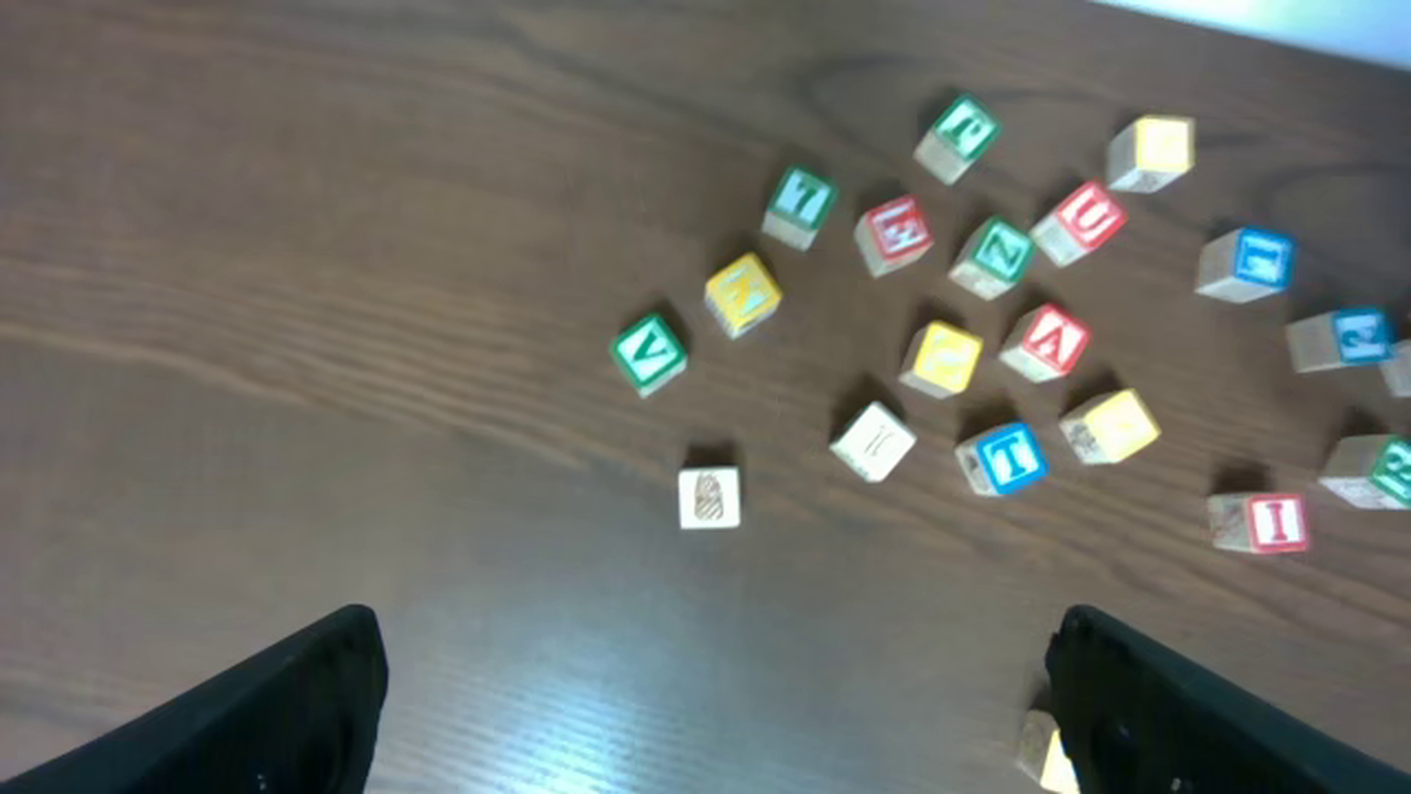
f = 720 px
the yellow-topped cube located at [1110, 428] grip opening: 4.2 cm
the yellow cube located at [741, 290] breadth: 3.5 cm
the yellow cube located at [741, 290] / the yellow-topped cube located at [1110, 428] distance: 21.0 cm
the yellow-topped cube located at [1110, 428] camera depth: 37.9 cm
distance camera to the yellow cube located at [741, 290]: 38.3 cm
